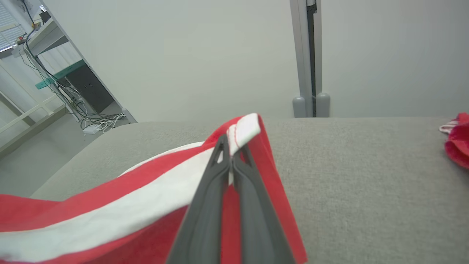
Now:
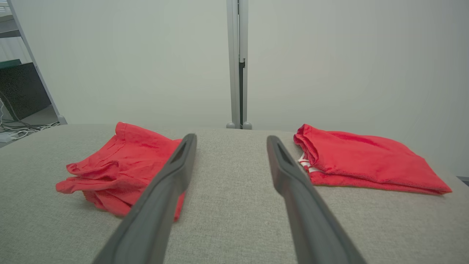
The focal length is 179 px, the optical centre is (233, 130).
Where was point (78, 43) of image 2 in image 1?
[114, 33]
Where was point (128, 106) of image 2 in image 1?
[177, 92]
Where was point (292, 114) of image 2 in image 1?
[399, 72]
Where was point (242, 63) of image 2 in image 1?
[312, 6]
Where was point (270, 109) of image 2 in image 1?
[360, 69]
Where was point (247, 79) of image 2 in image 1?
[321, 29]
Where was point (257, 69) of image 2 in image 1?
[337, 9]
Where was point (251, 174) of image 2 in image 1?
[379, 250]
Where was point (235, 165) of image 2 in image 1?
[338, 221]
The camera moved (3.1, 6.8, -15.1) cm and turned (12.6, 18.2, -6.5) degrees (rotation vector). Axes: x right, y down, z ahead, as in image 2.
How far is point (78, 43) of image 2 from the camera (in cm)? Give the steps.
In image 1: (114, 33)
Lens distortion: too large to triangulate
Estimated depth ≈ 72.1 cm
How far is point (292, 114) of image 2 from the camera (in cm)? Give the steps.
In image 1: (399, 72)
Lens distortion: too large to triangulate
Estimated depth ≈ 69.7 cm
